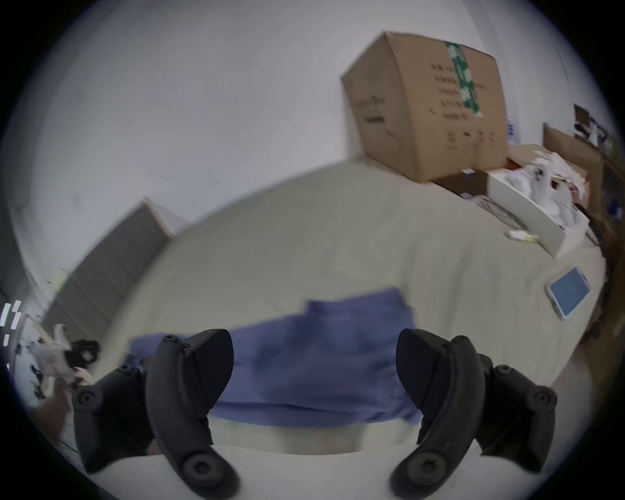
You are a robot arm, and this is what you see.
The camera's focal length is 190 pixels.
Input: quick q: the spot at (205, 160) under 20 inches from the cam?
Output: no
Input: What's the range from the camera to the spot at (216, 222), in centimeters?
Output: I'd say 91.2 centimeters.
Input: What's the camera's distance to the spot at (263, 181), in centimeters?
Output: 105.5 centimeters from the camera.
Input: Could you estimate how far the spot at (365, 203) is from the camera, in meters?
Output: Maybe 0.512 meters.
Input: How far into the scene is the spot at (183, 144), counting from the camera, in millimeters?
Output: 841 millimeters.
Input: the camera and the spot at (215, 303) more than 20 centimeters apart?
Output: yes
